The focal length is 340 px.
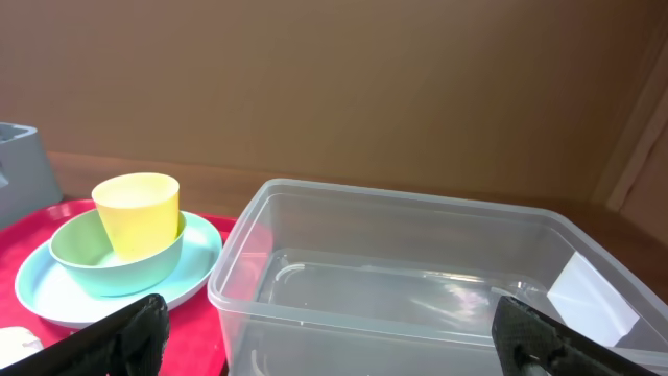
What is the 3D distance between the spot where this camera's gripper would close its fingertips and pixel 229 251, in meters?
0.172

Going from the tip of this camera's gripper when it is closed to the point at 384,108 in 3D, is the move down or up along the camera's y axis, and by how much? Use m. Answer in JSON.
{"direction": "up", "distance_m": 0.169}

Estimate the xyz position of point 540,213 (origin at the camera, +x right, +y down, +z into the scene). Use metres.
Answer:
(0.222, 0.029, 0.358)

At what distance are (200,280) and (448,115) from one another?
46.7 centimetres

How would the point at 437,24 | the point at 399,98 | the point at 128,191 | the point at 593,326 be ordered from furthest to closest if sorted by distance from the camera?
the point at 399,98, the point at 437,24, the point at 128,191, the point at 593,326

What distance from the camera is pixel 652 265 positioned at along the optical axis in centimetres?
48.3

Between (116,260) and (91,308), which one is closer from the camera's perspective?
(91,308)

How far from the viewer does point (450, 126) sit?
59.1cm

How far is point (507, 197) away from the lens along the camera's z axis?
641 mm

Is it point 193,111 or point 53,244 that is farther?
point 193,111

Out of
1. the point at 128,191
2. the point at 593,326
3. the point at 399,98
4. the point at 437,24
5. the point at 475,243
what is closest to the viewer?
the point at 593,326

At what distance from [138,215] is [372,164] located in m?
0.411

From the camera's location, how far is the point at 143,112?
58.6 cm

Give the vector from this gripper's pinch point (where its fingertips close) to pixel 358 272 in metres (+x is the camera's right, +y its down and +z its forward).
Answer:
(0.032, 0.064, 0.298)

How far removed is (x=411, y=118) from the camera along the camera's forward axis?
586 mm

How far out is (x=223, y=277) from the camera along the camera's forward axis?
0.750 feet

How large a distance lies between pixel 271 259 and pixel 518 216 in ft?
0.890

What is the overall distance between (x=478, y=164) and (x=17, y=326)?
25.73 inches

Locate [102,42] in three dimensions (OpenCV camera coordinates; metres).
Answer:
(-0.365, -0.231, 0.537)

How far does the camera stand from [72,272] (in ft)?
0.969

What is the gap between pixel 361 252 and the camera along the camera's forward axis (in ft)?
1.285

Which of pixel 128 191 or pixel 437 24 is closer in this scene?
pixel 128 191

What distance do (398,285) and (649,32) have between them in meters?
0.562

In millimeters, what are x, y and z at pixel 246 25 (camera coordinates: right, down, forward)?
(-131, -250, 524)

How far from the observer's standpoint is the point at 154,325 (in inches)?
3.45

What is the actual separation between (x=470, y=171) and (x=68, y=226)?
1.976ft

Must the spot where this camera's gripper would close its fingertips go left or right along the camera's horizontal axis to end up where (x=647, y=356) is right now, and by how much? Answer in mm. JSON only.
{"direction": "right", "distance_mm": 188}
